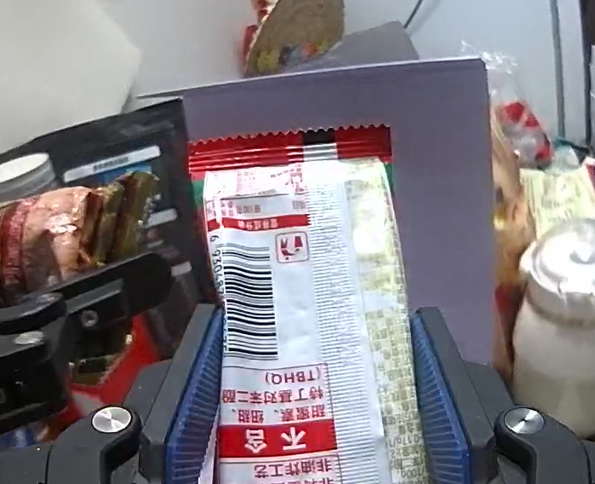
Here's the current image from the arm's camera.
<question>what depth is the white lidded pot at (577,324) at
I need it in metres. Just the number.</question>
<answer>0.302</answer>
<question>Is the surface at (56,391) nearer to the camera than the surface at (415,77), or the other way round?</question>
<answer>surface at (56,391)</answer>
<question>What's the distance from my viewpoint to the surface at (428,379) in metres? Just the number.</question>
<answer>0.102</answer>
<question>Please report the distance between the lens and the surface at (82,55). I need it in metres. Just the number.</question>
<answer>0.545</answer>
